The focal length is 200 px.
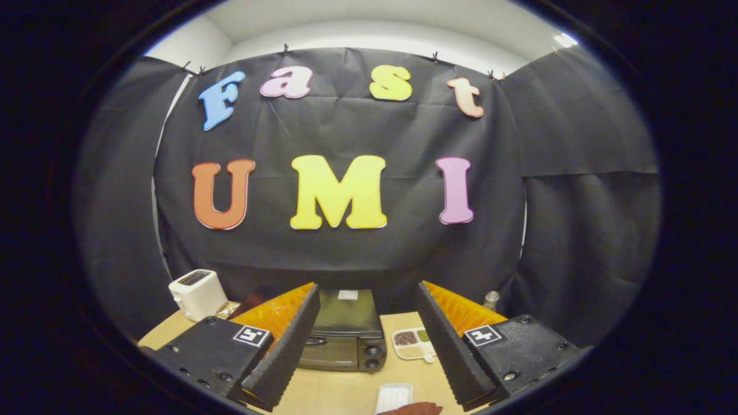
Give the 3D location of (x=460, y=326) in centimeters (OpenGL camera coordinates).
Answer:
(4.8, -7.1, -7.7)

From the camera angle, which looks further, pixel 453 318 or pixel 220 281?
pixel 220 281

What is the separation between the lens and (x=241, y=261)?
2.098ft

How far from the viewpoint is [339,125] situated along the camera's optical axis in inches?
28.39

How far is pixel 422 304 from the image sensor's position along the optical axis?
12.3 centimetres

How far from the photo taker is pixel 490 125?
75.2cm

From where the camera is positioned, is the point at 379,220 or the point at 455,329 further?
the point at 379,220

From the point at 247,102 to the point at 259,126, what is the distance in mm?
190

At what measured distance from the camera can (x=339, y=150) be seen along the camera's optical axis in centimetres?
72.8

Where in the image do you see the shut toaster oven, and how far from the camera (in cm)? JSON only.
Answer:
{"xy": [344, 335], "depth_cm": 29.8}

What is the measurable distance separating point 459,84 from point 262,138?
0.988m

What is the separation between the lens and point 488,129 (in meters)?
0.750

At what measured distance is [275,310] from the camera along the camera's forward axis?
95 mm

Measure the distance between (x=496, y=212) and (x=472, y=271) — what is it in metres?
0.329

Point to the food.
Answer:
[411,410]

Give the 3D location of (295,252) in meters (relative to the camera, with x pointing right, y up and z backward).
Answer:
(-0.273, -0.190, -0.685)

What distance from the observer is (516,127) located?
744mm

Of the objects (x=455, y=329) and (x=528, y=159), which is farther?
(x=528, y=159)

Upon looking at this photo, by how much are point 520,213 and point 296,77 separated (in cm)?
128.8
